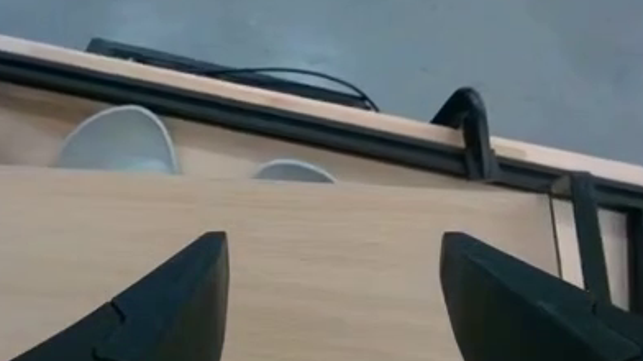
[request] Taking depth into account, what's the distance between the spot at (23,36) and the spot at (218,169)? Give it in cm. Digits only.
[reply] 126
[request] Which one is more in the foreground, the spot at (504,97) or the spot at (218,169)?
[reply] spot at (218,169)
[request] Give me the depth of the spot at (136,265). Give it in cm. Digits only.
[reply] 25
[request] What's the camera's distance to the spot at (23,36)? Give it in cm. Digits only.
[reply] 138
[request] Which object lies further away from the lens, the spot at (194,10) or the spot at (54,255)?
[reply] spot at (194,10)
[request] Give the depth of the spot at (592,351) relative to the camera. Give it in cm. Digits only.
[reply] 6
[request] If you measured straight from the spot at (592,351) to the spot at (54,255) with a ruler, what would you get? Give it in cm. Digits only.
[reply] 24
